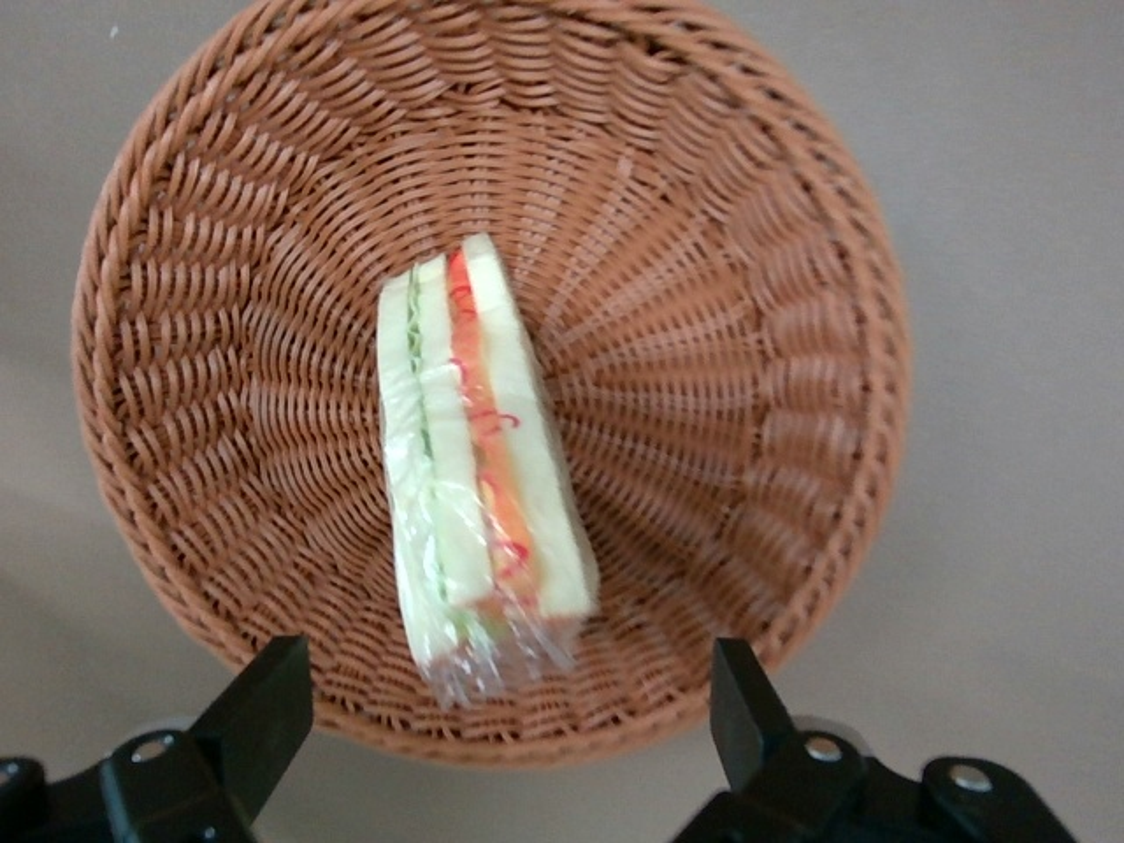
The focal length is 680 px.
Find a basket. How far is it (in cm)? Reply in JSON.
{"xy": [738, 353], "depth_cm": 27.4}
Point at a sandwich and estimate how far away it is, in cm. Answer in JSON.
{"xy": [478, 475], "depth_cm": 20.2}
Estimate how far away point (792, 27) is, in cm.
25.6
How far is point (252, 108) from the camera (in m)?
0.234
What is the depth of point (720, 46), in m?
0.212
